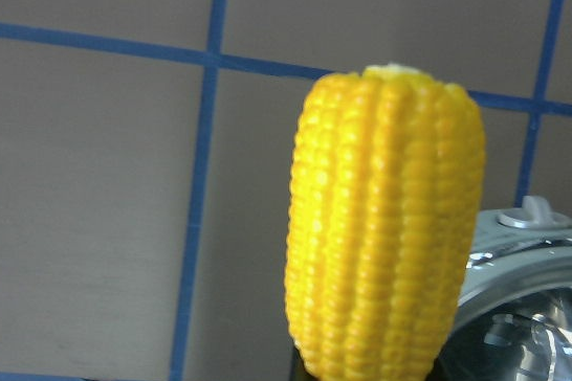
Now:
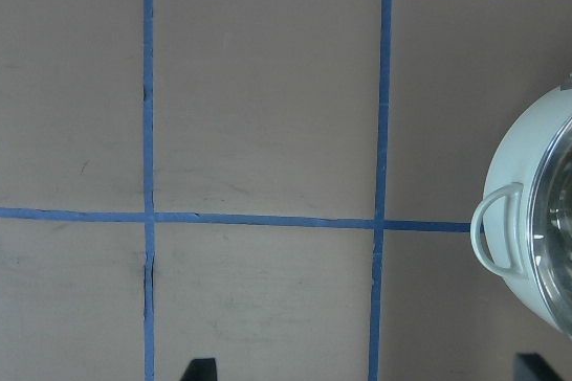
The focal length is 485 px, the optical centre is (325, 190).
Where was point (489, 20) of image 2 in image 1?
hidden
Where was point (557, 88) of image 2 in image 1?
hidden
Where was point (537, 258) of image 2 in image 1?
out of view
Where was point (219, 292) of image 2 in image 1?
out of view
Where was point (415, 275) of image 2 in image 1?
out of view
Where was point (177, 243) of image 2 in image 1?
out of view
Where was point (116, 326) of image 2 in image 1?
out of view
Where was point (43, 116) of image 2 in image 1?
out of view
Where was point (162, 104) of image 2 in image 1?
out of view
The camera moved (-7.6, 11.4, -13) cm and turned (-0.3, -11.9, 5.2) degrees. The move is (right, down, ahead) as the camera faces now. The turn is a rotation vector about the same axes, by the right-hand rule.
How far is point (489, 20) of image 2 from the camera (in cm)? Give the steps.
Same point in image 1: hidden, so can't triangulate
Depth by eye ≈ 47.0 cm
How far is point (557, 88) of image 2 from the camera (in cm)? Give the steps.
Same point in image 1: hidden, so can't triangulate
Depth by eye ≈ 42.5 cm
